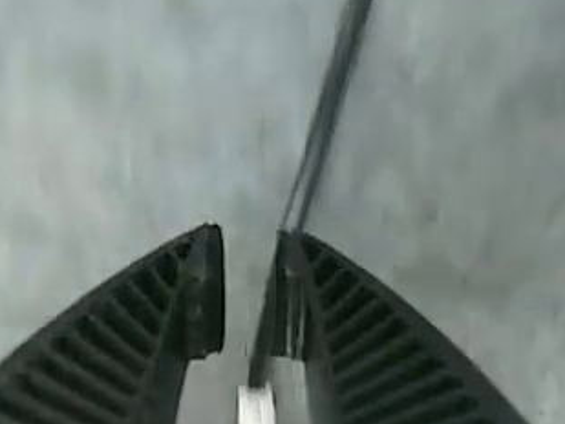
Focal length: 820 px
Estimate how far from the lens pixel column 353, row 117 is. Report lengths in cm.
About 20.2 cm
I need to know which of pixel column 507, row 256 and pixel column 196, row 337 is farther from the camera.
Pixel column 507, row 256
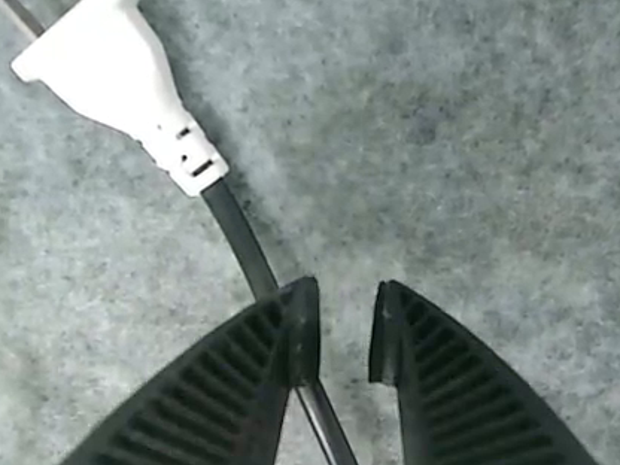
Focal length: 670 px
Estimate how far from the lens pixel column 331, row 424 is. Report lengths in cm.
About 14.2 cm
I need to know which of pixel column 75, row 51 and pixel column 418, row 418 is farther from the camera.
Pixel column 75, row 51
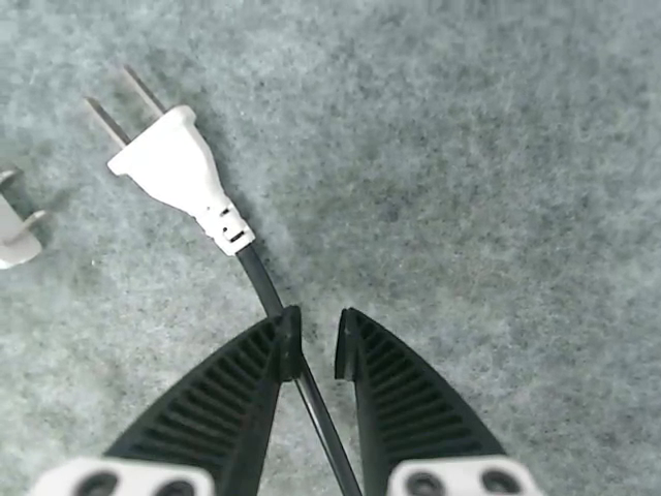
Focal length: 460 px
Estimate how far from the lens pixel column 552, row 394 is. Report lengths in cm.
About 14.0 cm
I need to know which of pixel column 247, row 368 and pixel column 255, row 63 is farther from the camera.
Pixel column 255, row 63
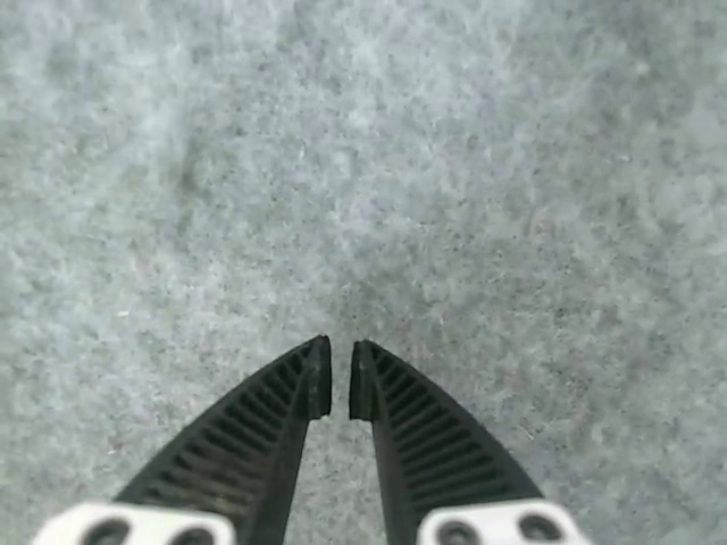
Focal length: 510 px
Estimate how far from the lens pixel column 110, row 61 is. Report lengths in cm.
About 11.8 cm
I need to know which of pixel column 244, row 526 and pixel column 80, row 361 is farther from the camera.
Pixel column 80, row 361
